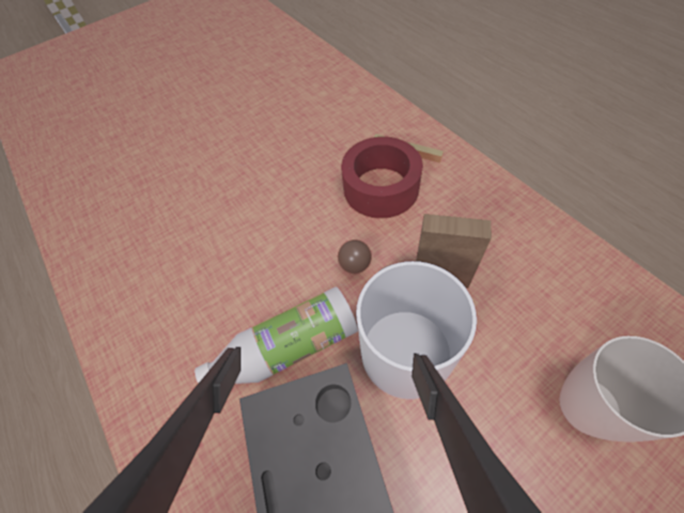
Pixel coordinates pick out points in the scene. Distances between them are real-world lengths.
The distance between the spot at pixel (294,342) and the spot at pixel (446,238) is 19 cm.
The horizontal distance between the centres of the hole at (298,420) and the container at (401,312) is 13 cm.
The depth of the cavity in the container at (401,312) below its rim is 11 cm.
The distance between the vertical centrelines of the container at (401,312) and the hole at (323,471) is 15 cm.
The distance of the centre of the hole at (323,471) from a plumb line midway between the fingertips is 4 cm.
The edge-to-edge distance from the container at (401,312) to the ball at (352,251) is 6 cm.
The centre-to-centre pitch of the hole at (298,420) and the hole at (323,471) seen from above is 5 cm.
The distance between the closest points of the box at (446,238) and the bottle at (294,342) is 9 cm.
